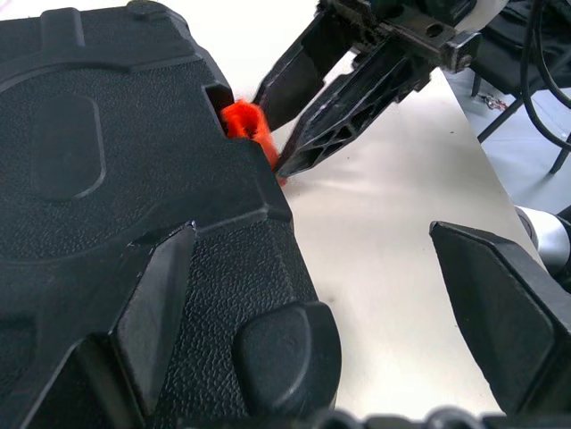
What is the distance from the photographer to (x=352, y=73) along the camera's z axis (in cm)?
14.7

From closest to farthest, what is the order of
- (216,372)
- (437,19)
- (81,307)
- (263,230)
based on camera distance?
(81,307), (216,372), (263,230), (437,19)

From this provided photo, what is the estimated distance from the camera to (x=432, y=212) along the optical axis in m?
0.191

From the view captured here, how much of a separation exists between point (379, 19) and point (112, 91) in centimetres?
11.7

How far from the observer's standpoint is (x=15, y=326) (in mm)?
94

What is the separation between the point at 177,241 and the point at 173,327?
0.069 ft

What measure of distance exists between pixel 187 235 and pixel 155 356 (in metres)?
0.035

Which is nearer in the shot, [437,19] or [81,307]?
[81,307]

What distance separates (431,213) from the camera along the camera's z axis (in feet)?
0.626

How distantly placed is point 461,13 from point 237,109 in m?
0.101

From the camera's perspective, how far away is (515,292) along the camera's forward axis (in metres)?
0.068

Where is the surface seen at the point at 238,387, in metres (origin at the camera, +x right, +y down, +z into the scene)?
(-0.011, 0.042, 0.085)

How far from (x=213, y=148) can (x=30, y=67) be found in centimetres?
10.1

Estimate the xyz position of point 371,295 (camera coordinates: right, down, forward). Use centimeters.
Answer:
(4.0, 3.6, 15.7)

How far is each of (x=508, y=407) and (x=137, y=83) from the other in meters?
0.169

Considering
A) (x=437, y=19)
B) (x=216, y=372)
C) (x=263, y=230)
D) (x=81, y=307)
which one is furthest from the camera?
(x=437, y=19)

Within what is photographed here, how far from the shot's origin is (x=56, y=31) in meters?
0.176

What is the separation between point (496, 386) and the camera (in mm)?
75

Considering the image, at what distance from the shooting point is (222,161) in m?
0.127

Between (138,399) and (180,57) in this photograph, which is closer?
(138,399)

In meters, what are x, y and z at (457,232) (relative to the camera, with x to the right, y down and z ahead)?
(0.044, 0.004, 0.089)

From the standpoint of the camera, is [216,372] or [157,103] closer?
[216,372]

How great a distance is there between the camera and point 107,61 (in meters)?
0.162
